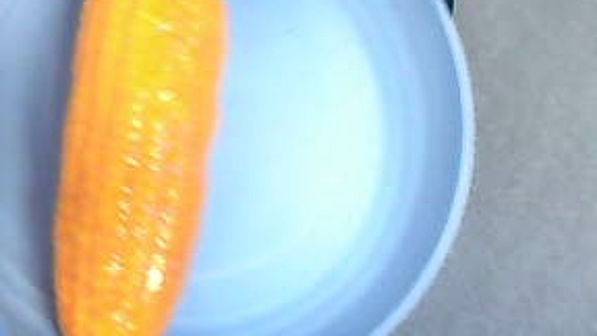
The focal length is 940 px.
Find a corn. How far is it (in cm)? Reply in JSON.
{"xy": [144, 102], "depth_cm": 30.3}
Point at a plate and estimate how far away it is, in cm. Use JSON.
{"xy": [343, 158], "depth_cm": 37.3}
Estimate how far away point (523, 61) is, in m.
0.44
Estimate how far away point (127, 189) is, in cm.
30.4
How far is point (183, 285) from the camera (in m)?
0.33
